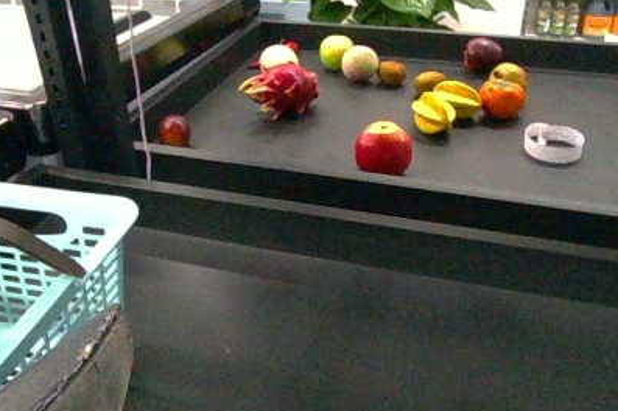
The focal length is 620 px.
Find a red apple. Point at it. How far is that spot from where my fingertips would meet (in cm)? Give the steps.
Where the fingertips would meet: at (368, 319), depth ≈ 10.0 cm
Red apple: at (383, 148), depth ≈ 99.0 cm
Forward = object depth − fingertip depth = 99.0 − 10.0 = 89.0 cm
Right of the fingertips ≈ 9.4 cm
Down from the fingertips ≈ -7.3 cm
Total distance = √(forward² + right² + down²) = √(89.0² + 9.4² + (-7.3)²) = 89.8 cm
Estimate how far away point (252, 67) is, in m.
1.475
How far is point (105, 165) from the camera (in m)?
0.944
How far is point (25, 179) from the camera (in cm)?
88.6
